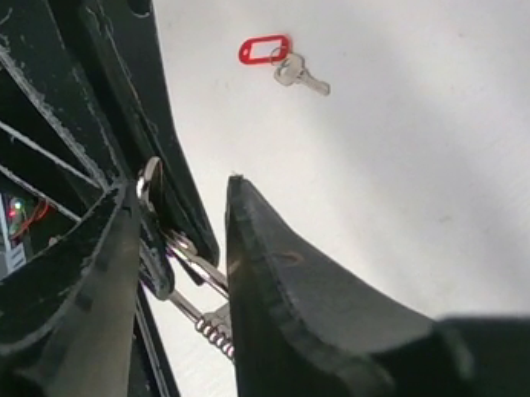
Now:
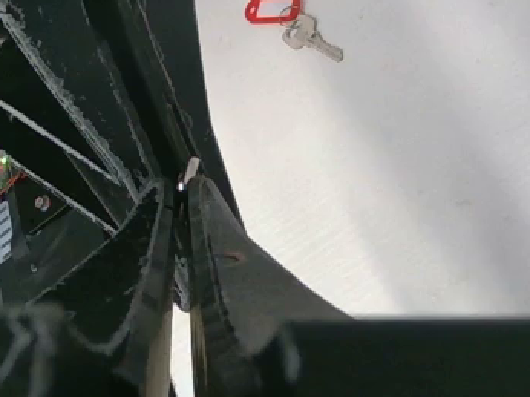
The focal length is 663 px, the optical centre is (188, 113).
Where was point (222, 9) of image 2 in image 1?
[218, 53]
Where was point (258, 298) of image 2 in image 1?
on the gripper
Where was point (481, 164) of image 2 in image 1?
[460, 182]
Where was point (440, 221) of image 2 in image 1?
[425, 237]
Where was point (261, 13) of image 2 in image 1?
[253, 54]
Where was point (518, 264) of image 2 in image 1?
[498, 272]
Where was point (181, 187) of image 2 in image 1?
moved
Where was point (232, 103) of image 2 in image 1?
[230, 139]
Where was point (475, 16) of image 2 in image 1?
[447, 47]
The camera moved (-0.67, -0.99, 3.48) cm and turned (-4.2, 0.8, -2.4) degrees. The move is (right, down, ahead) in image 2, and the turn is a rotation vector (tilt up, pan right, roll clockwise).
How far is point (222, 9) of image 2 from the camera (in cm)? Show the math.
In image 1: (218, 53)
Lens distortion: small
Corrected for the turn = (218, 53) rotated by (4.2, -0.8, 2.4) degrees = (212, 5)
Shift in x = 212 − 222 = -10 px
Pixels from centre = 212 − 188 = 24 px
Depth = (focal length × move right − pixels from centre × move ahead) / shift = (663 × (-0.67) − 24 × 3.48) / (-10) = (-444.21 − 83.52) / (-10) = -527.73 / (-10) = 52.8 cm
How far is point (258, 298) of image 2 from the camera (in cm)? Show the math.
In image 1: it moves with the camera, so can't triangulate
Estimated depth ≈ 8.0 cm
